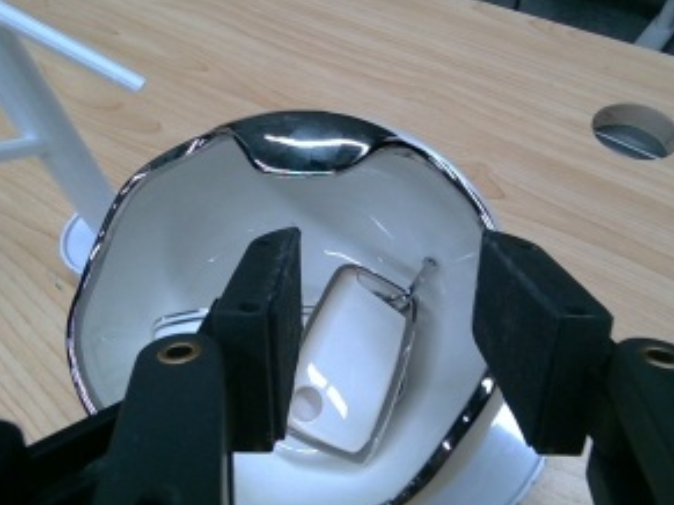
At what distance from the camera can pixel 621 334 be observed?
225 mm

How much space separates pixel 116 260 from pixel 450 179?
0.110 meters

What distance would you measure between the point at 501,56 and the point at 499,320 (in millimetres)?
305

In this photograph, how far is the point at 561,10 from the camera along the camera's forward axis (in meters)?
1.469

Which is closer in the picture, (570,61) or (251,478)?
(251,478)

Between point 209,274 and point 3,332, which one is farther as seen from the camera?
point 3,332

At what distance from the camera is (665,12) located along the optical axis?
1.305 meters

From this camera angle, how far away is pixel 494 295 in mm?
94

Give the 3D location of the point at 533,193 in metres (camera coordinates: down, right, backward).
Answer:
(-0.033, 0.109, -0.276)

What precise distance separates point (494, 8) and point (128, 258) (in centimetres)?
33.8

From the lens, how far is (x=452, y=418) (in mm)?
132

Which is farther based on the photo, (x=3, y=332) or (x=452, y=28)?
(x=452, y=28)

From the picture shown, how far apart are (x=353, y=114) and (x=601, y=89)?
0.161m

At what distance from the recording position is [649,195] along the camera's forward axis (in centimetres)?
26.9

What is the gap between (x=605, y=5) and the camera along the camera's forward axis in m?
1.465

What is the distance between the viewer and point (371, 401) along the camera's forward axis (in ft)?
0.568

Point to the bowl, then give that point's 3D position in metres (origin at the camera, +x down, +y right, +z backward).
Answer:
[383, 221], at (-0.012, 0.017, -0.187)

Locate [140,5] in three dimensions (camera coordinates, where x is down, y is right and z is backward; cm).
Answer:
(-20.6, -16.4, -42.3)
